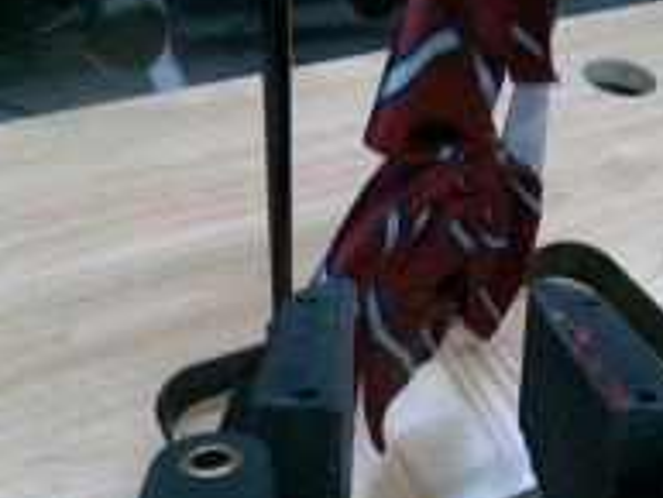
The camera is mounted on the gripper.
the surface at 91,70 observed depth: 1741 mm
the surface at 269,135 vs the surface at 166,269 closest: the surface at 269,135
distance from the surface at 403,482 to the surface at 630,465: 198 mm
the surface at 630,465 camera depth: 72 mm
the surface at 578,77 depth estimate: 492 mm
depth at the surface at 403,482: 260 mm
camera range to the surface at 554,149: 429 mm
